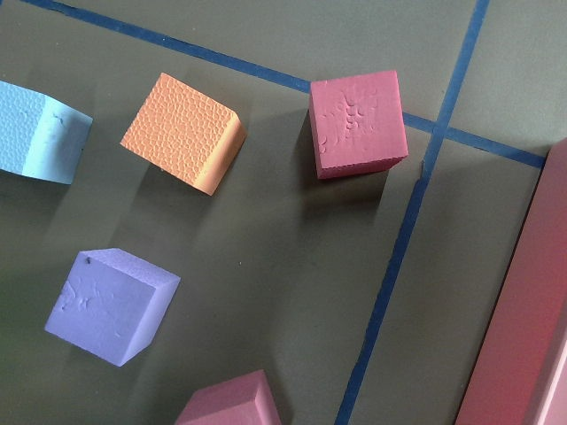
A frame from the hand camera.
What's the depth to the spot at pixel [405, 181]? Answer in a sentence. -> The range from the camera to the spot at pixel [405, 181] is 13.2 inches.
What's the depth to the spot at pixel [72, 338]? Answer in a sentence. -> The range from the camera to the spot at pixel [72, 338] is 11.0 inches.
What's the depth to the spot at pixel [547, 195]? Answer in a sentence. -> The range from the camera to the spot at pixel [547, 195] is 12.1 inches.
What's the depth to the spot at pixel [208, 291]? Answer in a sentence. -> The range from the camera to the spot at pixel [208, 291] is 13.2 inches.
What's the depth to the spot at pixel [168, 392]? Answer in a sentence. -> The range from the camera to the spot at pixel [168, 392] is 13.1 inches.
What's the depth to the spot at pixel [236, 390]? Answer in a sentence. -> The range from the camera to the spot at pixel [236, 390] is 11.9 inches.
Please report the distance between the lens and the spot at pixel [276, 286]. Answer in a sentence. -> The estimated depth of the spot at pixel [276, 286] from the camera is 13.2 inches.
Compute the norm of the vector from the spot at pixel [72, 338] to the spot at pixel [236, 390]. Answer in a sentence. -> From the spot at pixel [72, 338] to the spot at pixel [236, 390] it is 4.8 inches.
